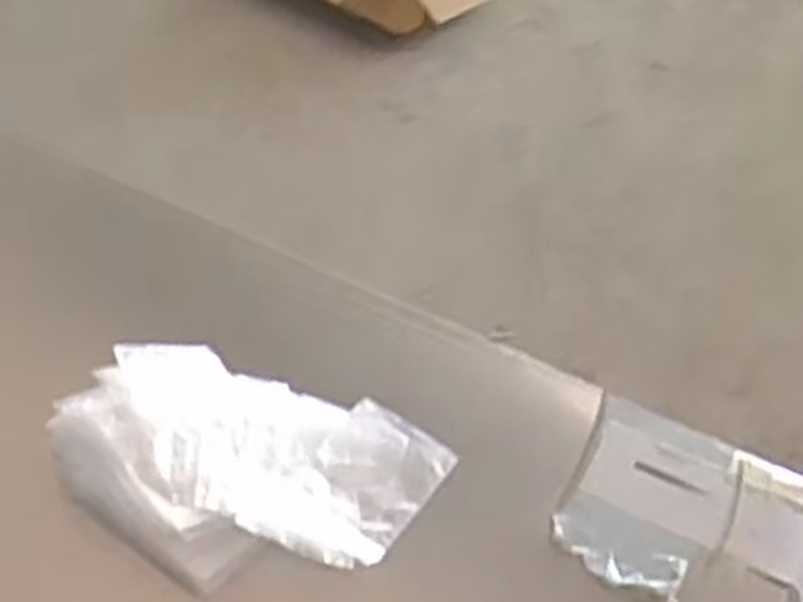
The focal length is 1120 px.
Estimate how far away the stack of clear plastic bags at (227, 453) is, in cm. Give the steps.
Endpoints: (55, 403), (412, 523)
Actual size ≈ 20.9 cm
Size in pixels = √((412 - 55)² + (523 - 403)²) = 377 px
Depth = focal length · actual size / size in pixels = 1120 · 20.9 / 377 = 62.1 cm
